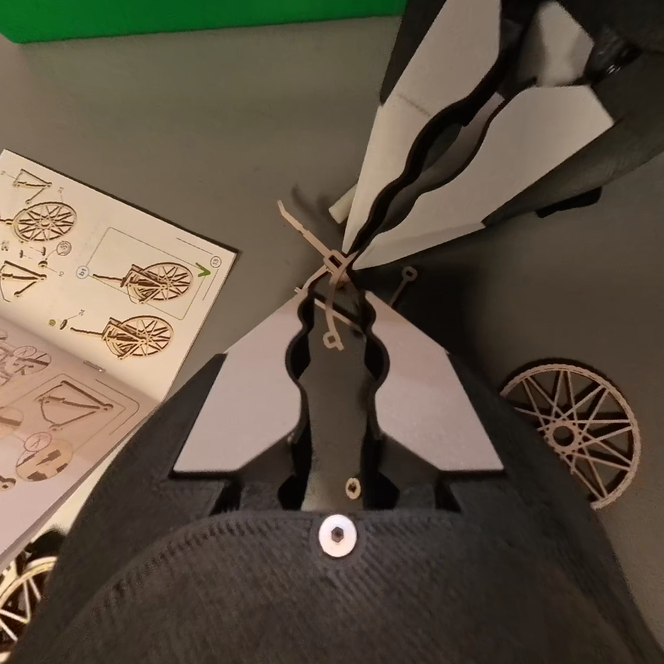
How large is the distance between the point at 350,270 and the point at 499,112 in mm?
89

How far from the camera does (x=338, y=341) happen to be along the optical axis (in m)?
0.16

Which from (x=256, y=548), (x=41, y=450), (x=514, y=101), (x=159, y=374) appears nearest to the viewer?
(x=256, y=548)

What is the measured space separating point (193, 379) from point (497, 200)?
11.3cm

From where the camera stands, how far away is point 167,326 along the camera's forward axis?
170 millimetres

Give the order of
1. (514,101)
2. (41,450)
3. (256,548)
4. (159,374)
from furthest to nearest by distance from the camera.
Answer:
(159,374), (41,450), (514,101), (256,548)

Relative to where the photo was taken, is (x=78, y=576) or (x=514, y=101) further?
(x=514, y=101)

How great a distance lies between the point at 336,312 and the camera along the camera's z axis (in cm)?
15.9

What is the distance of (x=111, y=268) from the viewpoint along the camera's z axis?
0.577 feet

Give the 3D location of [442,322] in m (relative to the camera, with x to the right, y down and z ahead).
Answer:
(0.057, -0.005, 0.155)

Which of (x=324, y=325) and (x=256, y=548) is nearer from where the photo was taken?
(x=256, y=548)

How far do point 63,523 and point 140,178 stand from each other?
0.621ft

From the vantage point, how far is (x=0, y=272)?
0.18m

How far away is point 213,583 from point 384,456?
0.131 feet

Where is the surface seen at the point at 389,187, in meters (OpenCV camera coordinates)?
(0.023, -0.058, 0.121)

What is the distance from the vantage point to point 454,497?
0.06 m

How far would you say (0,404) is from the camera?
145 millimetres

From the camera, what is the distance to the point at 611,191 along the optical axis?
6.01 inches

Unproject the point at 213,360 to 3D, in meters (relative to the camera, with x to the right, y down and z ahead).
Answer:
(-0.035, 0.008, 0.094)

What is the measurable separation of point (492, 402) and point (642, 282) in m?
0.14

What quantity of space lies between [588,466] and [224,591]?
0.548 feet

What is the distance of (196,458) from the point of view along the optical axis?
67mm

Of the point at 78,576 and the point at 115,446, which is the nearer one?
the point at 78,576
